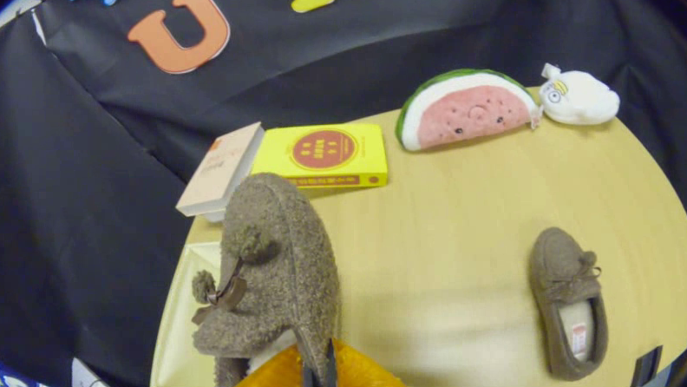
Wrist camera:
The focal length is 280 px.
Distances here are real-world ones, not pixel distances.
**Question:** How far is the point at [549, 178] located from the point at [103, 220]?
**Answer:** My estimate is 50.6 inches.

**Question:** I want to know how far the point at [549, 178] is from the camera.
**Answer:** About 16.2 inches.

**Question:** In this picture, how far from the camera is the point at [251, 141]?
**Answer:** The camera is 25.7 inches from the point at [251, 141].

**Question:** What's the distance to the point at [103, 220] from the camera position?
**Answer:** That's 28.4 inches.

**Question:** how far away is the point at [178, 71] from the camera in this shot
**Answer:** Somewhere near 27.4 inches.

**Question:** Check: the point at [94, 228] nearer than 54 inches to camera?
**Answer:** yes

